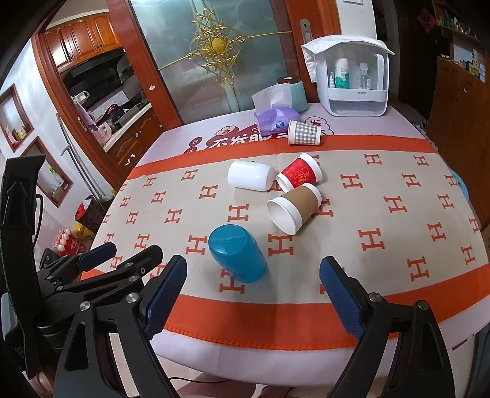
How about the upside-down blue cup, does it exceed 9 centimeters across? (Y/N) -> N
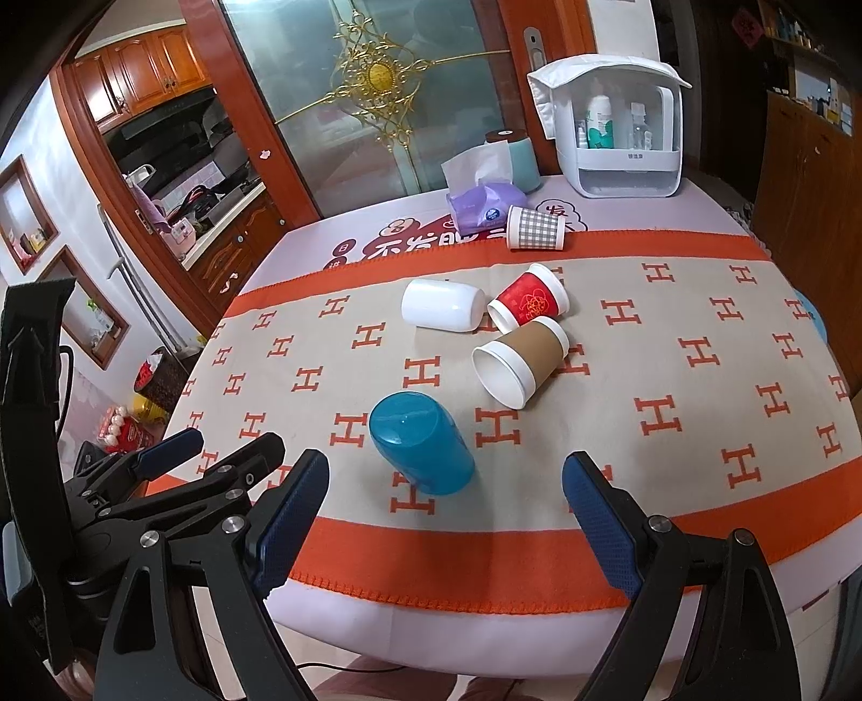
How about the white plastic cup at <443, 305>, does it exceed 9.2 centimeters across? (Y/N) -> N
